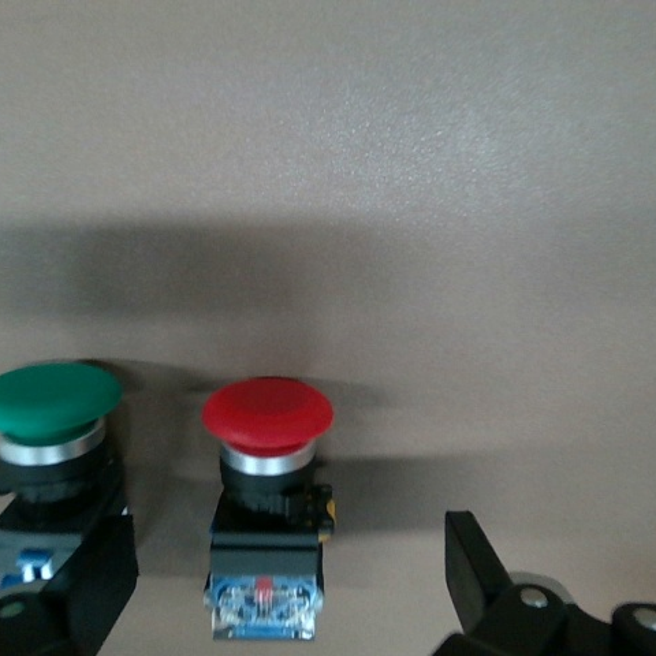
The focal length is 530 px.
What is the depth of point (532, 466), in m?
0.184
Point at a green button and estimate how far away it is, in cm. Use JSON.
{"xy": [40, 403], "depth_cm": 14.9}
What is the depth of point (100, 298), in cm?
16.8
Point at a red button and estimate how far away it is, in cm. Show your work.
Pixel: (268, 417)
Edges: (202, 416), (332, 416)
Size in the image = 332 - 202 = 130 px
Physical size ≈ 3.9 cm
Distance from the camera = focal length * physical size / size in the image = 530 * 3.9 / 130 = 15.9 cm
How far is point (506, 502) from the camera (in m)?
0.187
